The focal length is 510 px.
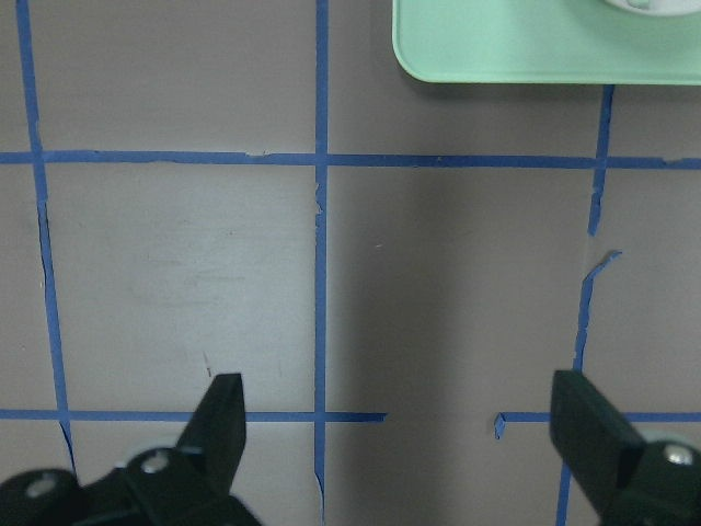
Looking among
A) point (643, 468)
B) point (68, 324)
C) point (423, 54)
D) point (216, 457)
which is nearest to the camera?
point (643, 468)

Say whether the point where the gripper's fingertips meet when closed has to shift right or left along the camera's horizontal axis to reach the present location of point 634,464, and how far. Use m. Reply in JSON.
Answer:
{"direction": "right", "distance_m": 0.045}

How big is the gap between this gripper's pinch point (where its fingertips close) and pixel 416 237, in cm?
30.2

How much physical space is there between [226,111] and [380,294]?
20.6cm

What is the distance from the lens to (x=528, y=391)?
48.2 centimetres

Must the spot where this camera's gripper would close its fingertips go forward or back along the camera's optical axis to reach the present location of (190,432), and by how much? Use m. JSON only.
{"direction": "back", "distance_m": 0.046}

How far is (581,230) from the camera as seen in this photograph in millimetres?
452

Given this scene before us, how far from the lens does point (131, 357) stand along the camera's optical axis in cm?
46.9

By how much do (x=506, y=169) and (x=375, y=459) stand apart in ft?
0.97

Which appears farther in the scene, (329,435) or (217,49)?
(329,435)

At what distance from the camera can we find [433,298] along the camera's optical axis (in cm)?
46.3

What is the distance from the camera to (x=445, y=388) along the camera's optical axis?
48.0 cm

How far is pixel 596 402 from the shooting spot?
12.3 cm

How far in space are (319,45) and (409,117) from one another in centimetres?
9.4

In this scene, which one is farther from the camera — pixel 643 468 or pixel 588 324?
pixel 588 324

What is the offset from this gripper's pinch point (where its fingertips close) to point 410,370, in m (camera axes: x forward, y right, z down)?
(0.317, 0.036, 0.063)

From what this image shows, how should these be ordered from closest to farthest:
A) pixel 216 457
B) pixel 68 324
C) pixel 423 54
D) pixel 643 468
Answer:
1. pixel 643 468
2. pixel 216 457
3. pixel 423 54
4. pixel 68 324

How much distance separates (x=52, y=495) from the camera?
9.0 cm

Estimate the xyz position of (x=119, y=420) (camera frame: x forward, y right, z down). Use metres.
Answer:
(0.483, -0.226, 0.150)

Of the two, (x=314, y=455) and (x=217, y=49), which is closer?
(x=217, y=49)

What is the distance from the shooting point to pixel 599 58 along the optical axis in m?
0.42

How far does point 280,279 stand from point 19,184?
0.779 ft

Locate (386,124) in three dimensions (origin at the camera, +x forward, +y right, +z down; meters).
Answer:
(0.433, 0.023, -0.116)

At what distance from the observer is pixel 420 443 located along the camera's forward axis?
49.1 centimetres

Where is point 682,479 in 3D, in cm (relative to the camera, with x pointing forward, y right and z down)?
(9.2, 5.8, 3.9)

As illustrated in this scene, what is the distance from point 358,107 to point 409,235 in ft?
0.38

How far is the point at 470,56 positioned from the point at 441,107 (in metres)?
0.05
